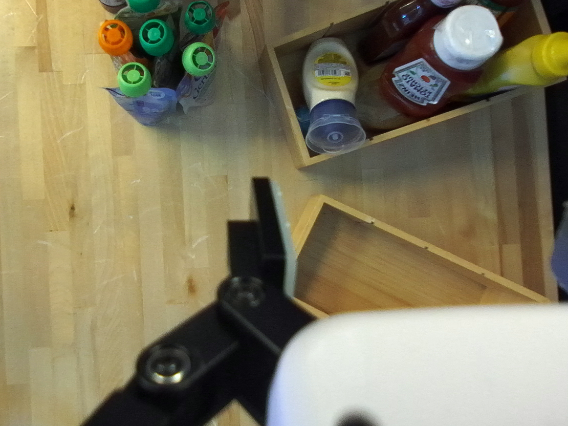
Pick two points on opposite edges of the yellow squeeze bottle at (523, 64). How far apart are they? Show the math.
Physical span ≈ 4.1 cm
Opposite edges: (520, 42), (527, 85)
Span in the image = √((527 − 520)² + (85 − 42)²) = 44 px
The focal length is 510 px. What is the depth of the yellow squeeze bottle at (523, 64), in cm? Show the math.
Depth = focal length × physical span ÷ span in the image = 510 × 4.1 ÷ 44 = 47.5 cm
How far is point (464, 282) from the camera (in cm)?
63.4
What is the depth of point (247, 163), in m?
0.640
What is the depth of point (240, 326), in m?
0.098
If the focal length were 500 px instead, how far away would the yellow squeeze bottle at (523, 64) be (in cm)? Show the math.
Depth = focal length × physical span ÷ span in the image = 500 × 4.1 ÷ 44 = 46.6 cm
